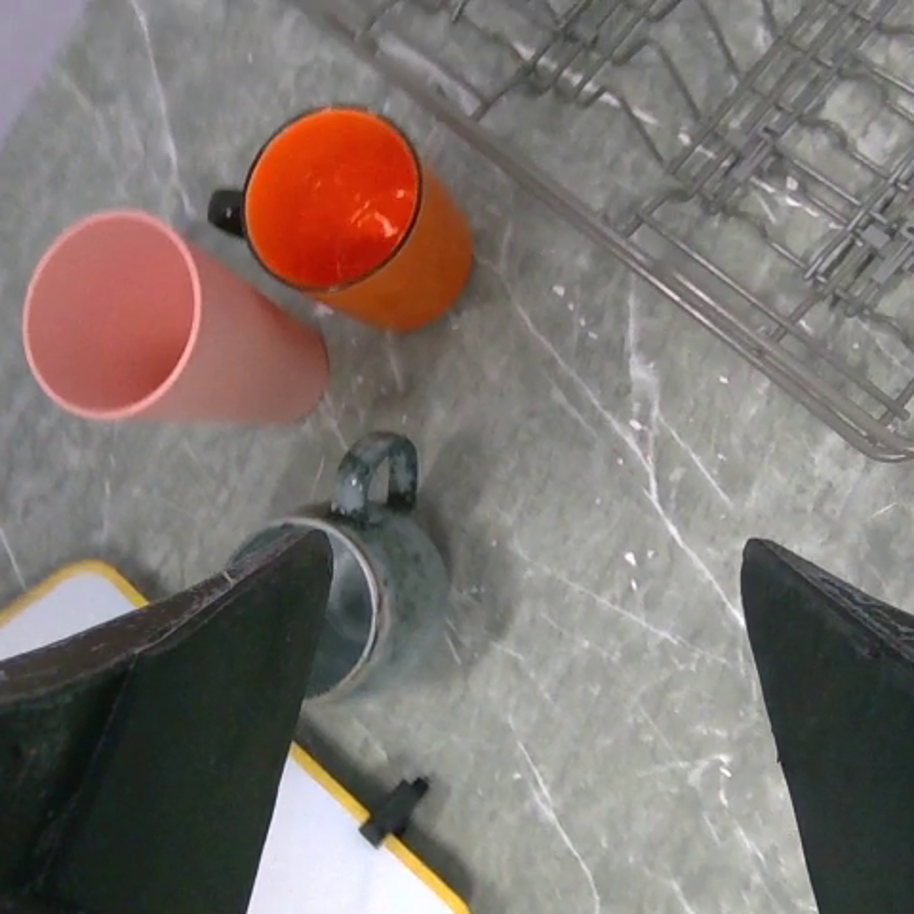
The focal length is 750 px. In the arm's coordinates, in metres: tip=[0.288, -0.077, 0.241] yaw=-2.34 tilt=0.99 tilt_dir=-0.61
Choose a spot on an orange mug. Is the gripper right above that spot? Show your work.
Orange mug: pixel (341, 210)
Where the gripper would land: (661, 544)
Gap right in the picture ≈ -0.163 m
Gap up in the picture ≈ 0.175 m
Picture right, in the arm's axes = (cos(yaw), sin(yaw)) = (cos(-2.34), sin(-2.34)) = (-0.696, -0.718)
Picture up, in the arm's axes = (-sin(yaw), cos(yaw)) = (0.718, -0.696)
Move = gap right * picture right + gap up * picture up = -0.163 * (-0.696, -0.718) + 0.175 * (0.718, -0.696) = (0.239, -0.005) m
New position = tip + move = (0.288, -0.077) + (0.239, -0.005) = (0.527, -0.082) m
Length of the move = sqrt(0.239^2 + (-0.005)^2) = 0.239 m
Lined up (within 0.02 m)? 0.239 >= 0.02, so no
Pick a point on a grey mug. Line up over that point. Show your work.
Grey mug: pixel (387, 570)
Where the gripper would land: (661, 544)
Gap right in the picture ≈ -0.109 m
Gap up in the picture ≈ -0.011 m
Picture right, in the arm's axes = (cos(yaw), sin(yaw)) = (cos(-2.34), sin(-2.34)) = (-0.696, -0.718)
Picture up, in the arm's axes = (-sin(yaw), cos(yaw)) = (0.718, -0.696)
Move = gap right * picture right + gap up * picture up = -0.109 * (-0.696, -0.718) + (-0.011) * (0.718, -0.696) = (0.068, 0.086) m
New position = tip + move = (0.288, -0.077) + (0.068, 0.086) = (0.356, 0.009) m
Length of the move = sqrt(0.068^2 + 0.086^2) = 0.110 m
Lined up to begin with (within 0.02 m)? 0.110 >= 0.02, so no
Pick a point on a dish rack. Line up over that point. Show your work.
Dish rack: pixel (892, 195)
Where the gripper would land: (661, 544)
Gap right in the picture ≈ 0.114 m
Gap up in the picture ≈ 0.169 m
Picture right, in the arm's axes = (cos(yaw), sin(yaw)) = (cos(-2.34), sin(-2.34)) = (-0.696, -0.718)
Picture up, in the arm's axes = (-sin(yaw), cos(yaw)) = (0.718, -0.696)
Move = gap right * picture right + gap up * picture up = 0.114 * (-0.696, -0.718) + 0.169 * (0.718, -0.696) = (0.042, -0.199) m
New position = tip + move = (0.288, -0.077) + (0.042, -0.199) = (0.330, -0.276) m
Length of the move = sqrt(0.042^2 + (-0.199)^2) = 0.203 m
Lined up to begin with (within 0.02 m)? 0.203 >= 0.02, so no
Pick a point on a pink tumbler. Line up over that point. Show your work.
Pink tumbler: pixel (143, 328)
Where the gripper would land: (661, 544)
Gap right in the picture ≈ -0.237 m
Gap up in the picture ≈ 0.102 m
Picture right, in the arm's axes = (cos(yaw), sin(yaw)) = (cos(-2.34), sin(-2.34)) = (-0.696, -0.718)
Picture up, in the arm's axes = (-sin(yaw), cos(yaw)) = (0.718, -0.696)
Move = gap right * picture right + gap up * picture up = -0.237 * (-0.696, -0.718) + 0.102 * (0.718, -0.696) = (0.238, 0.099) m
New position = tip + move = (0.288, -0.077) + (0.238, 0.099) = (0.526, 0.022) m
Length of the move = sqrt(0.238^2 + 0.099^2) = 0.258 m
Lined up to begin with (within 0.02 m)? 0.258 >= 0.02, so no
